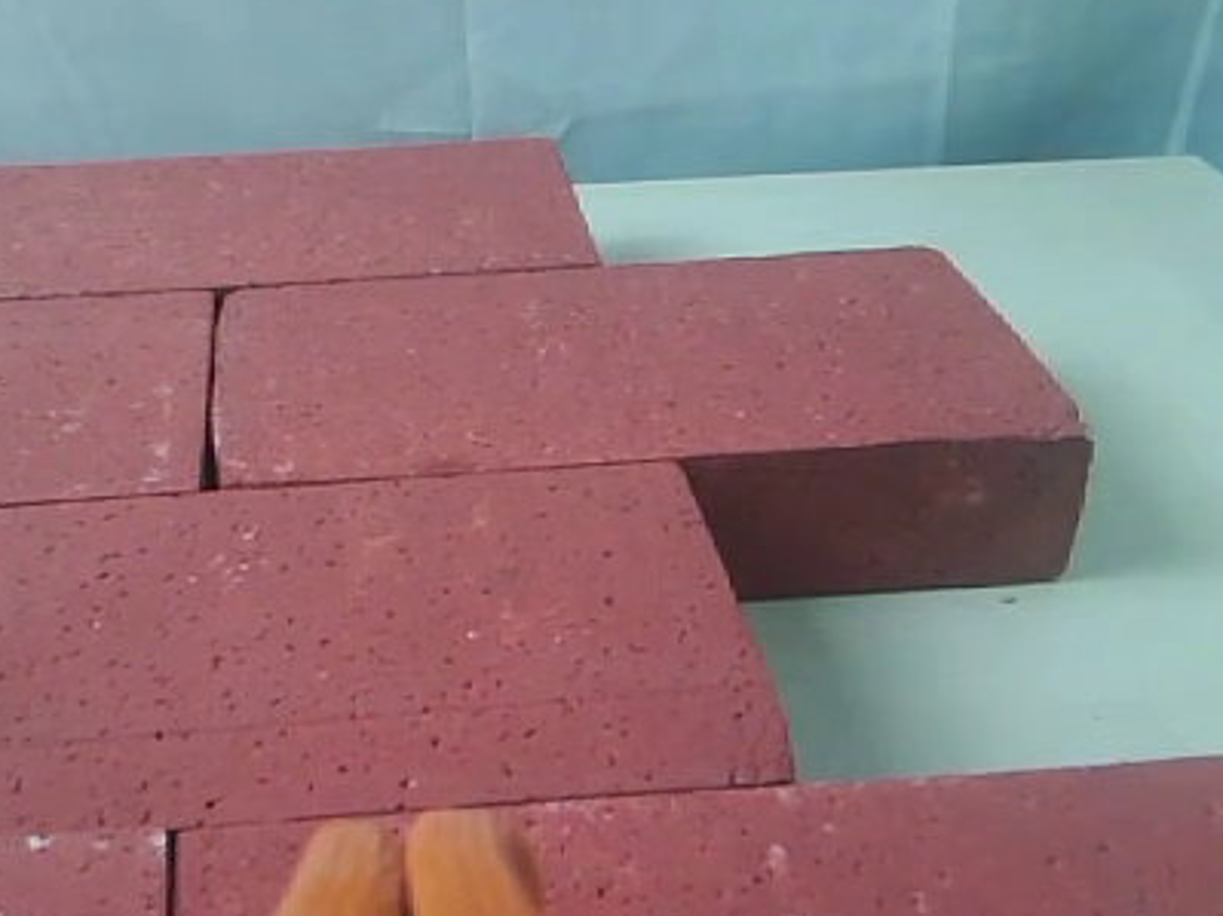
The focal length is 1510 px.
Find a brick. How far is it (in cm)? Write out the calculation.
Position in the image: (868, 433)
Edges: (219, 461), (1073, 408)
Size in pixels = sqrt((1073 - 219)^2 + (461 - 408)^2) = 856 px
True size ≈ 23.0 cm
Depth = focal length * true size / size in pixels = 1510 * 23.0 / 856 = 40.6 cm
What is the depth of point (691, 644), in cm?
33.3
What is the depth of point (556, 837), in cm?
28.8
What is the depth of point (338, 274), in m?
0.494
